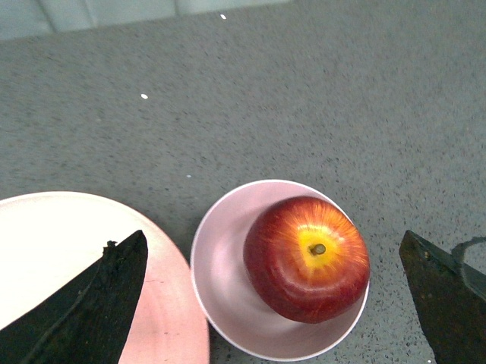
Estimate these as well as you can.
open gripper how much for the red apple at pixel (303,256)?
Somewhere near 7.7cm.

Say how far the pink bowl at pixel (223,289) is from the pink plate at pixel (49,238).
Approximately 14.2cm.

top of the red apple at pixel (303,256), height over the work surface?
Its top is 7.6cm up.

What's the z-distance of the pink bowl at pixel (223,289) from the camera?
The camera is 22.4cm from the pink bowl at pixel (223,289).

